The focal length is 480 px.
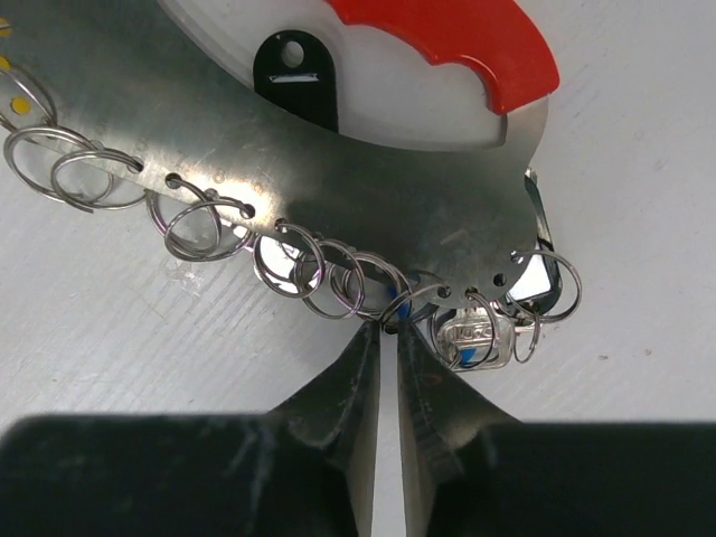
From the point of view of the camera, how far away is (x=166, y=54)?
12.6 cm

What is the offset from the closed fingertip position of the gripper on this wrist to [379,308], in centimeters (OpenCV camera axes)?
(-0.2, -0.7, 0.4)

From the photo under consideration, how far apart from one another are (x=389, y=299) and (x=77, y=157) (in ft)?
0.31

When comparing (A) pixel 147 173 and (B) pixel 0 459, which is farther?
(A) pixel 147 173

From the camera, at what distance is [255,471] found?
1.26 inches

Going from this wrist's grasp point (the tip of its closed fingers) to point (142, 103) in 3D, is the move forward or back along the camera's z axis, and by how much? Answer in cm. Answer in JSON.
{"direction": "back", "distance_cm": 2.0}

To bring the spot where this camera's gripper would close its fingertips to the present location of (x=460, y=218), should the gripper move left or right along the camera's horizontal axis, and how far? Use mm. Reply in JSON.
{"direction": "right", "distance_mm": 21}

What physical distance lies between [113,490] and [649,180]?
0.537 feet

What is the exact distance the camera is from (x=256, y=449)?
33 mm

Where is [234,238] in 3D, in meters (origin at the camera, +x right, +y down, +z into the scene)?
(-0.036, -0.009, 0.144)

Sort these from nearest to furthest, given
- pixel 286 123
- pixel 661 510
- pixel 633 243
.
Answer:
pixel 661 510 → pixel 286 123 → pixel 633 243

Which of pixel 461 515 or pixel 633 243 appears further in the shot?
pixel 633 243

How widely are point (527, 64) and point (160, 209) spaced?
111 millimetres

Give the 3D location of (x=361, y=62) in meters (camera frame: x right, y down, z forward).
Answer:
(0.001, -0.057, 0.134)

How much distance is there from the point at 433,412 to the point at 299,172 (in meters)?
0.08

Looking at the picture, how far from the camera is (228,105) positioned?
13.0 centimetres

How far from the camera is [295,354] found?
0.16 m

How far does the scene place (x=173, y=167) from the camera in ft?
0.44

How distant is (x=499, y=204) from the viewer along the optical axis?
139mm

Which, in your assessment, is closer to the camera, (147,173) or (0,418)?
(147,173)

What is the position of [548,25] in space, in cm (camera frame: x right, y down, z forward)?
(5.4, -6.9, 13.2)

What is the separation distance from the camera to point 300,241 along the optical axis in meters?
0.14

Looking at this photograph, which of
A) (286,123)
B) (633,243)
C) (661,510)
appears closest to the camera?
(661,510)

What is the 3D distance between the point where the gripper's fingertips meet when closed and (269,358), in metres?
0.04

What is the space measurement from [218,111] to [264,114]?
0.039 ft

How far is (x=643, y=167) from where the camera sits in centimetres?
14.6

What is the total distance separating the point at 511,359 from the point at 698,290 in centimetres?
7.0
